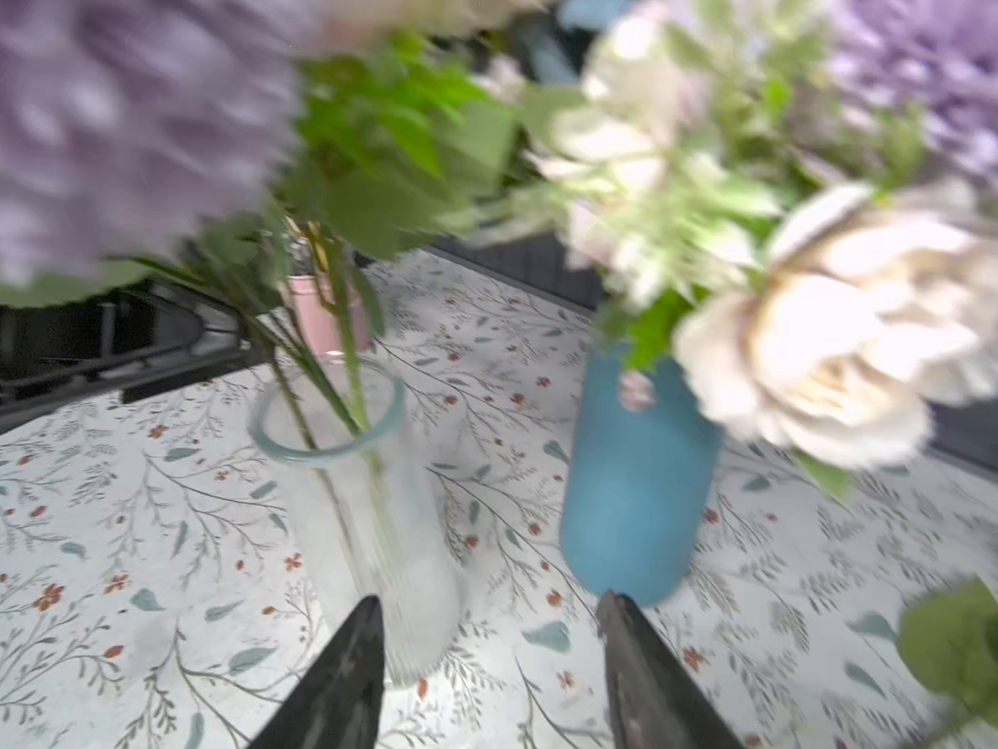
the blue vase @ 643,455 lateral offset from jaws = 81 mm to the right.
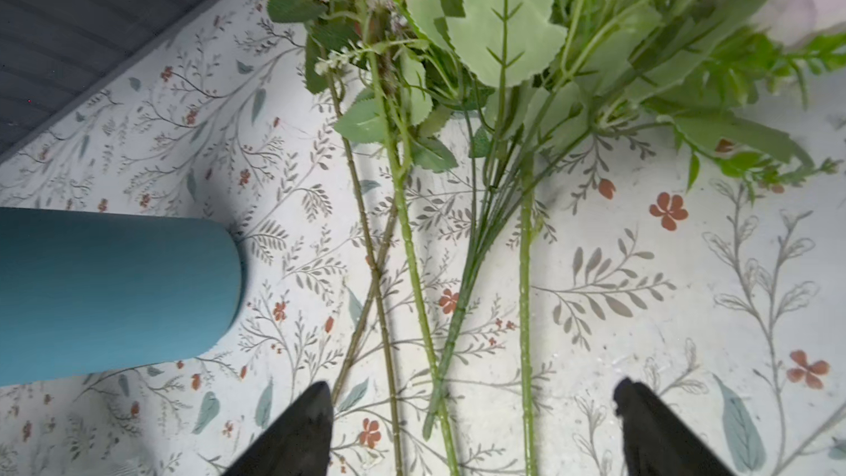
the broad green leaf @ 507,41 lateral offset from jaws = 14 mm to the right.
